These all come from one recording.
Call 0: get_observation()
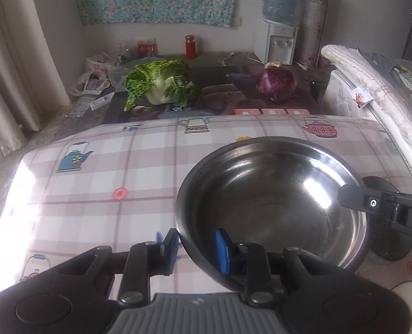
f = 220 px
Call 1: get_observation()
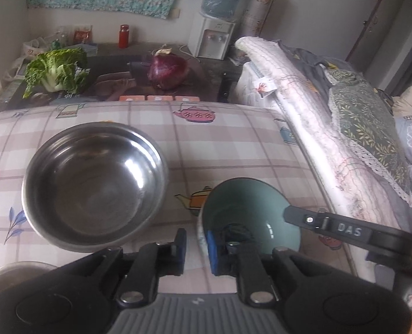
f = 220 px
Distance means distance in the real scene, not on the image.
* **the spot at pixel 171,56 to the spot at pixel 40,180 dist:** 0.383m.
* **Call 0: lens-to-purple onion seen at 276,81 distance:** 0.443m.
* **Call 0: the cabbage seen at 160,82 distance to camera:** 0.438m.
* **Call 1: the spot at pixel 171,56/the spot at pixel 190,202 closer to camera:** The spot at pixel 190,202.
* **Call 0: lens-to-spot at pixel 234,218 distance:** 0.175m.
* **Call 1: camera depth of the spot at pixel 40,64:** 0.350m.
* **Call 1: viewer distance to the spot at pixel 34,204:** 0.170m.
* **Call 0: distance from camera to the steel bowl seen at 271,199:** 0.185m.
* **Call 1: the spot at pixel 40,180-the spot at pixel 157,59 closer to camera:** The spot at pixel 40,180.
